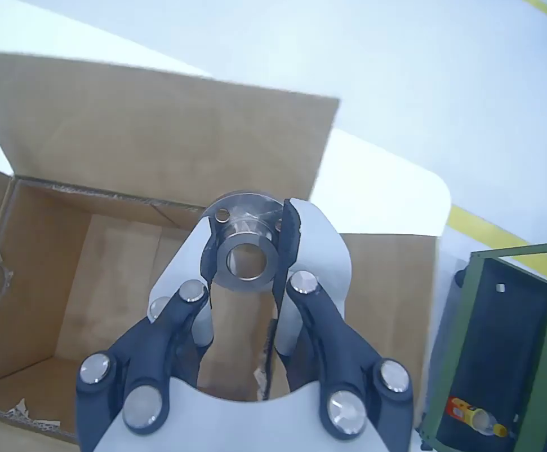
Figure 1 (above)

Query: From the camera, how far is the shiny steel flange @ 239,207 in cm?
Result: ~12.6 cm
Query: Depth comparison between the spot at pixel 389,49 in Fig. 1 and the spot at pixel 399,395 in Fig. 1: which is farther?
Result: The spot at pixel 389,49 in Fig. 1
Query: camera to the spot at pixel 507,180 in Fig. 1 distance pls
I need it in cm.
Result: ~123.1 cm
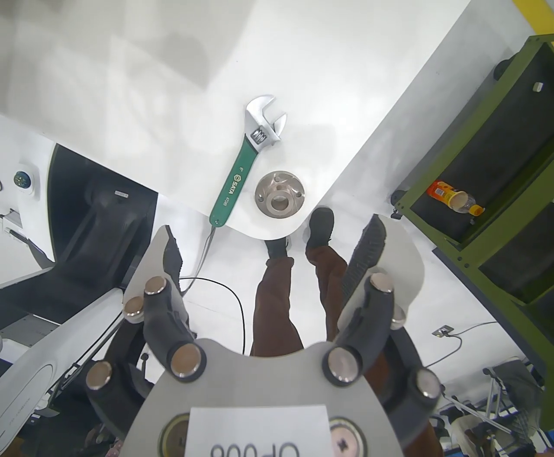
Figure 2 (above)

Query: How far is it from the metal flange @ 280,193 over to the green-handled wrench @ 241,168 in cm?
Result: ~4.9 cm
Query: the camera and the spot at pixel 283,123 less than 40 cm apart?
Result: Yes
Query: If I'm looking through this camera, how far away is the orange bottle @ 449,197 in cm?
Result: ~64.9 cm
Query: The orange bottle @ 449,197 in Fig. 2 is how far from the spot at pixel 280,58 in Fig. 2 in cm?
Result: ~75.3 cm
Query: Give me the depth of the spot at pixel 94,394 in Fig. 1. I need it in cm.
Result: ~6.1 cm
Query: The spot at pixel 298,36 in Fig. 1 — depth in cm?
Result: ~120.2 cm
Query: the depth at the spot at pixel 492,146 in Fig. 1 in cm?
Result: ~125.1 cm
